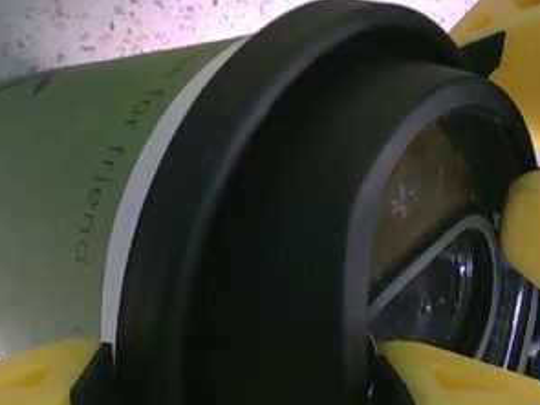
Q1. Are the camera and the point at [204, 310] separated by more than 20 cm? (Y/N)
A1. N

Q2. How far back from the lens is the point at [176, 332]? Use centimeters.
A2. 8.6 cm

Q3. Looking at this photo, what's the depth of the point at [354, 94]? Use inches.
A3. 3.7 in

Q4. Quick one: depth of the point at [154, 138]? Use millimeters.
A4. 100 mm

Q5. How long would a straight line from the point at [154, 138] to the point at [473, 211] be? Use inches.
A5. 2.2 in

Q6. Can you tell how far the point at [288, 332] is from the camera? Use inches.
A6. 3.3 in

